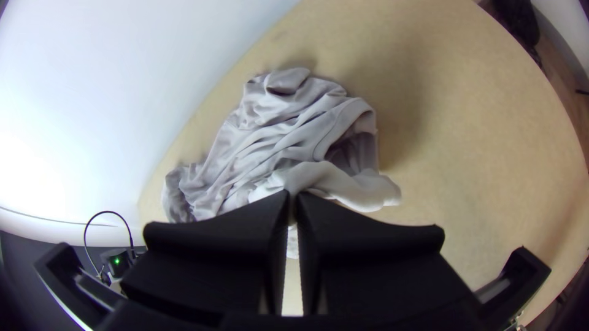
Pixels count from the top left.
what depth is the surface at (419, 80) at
It's 23.4 centimeters away.
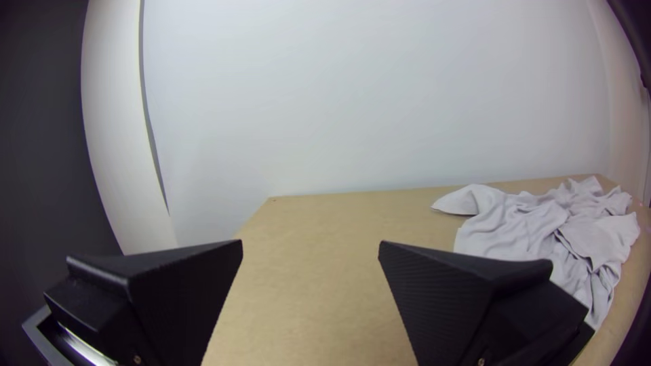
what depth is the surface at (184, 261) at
It's 5.9 centimeters away.
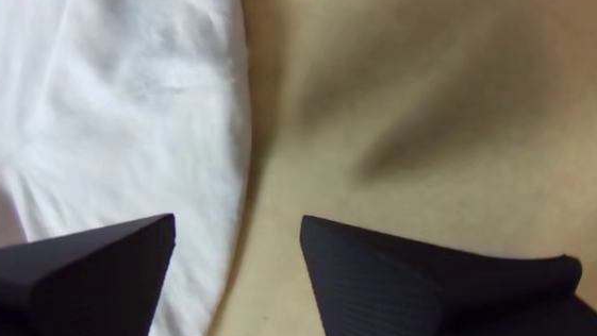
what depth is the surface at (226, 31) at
It's 11.0 centimeters away.
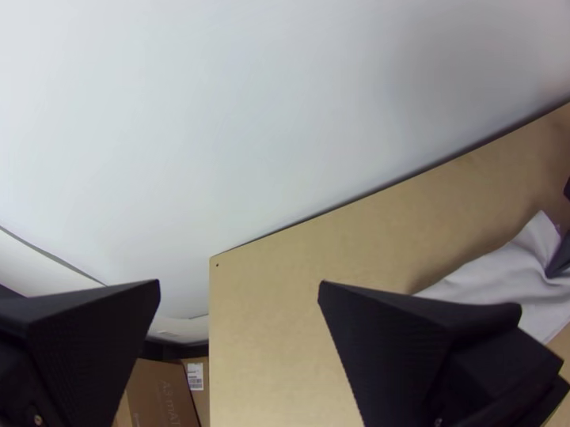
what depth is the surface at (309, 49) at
It's 30.0 centimeters away.
